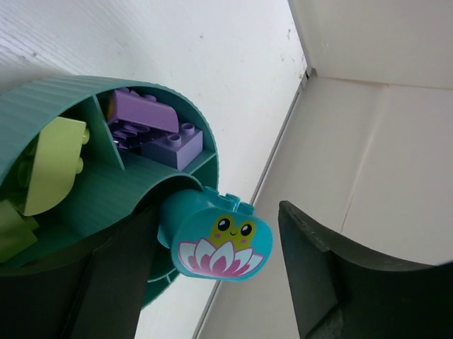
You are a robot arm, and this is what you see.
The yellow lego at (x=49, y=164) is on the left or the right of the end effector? left
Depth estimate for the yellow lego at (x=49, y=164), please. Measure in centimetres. 12.6 centimeters
